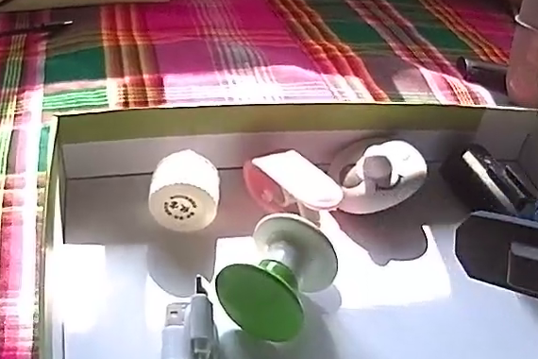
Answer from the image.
### Considering the gripper fingers open to 3.9 centimetres, is the white roll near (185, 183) too wide to fit between them? True or false?
false

### Which side of the image should the white roll move toward to become horizontally centred?
right

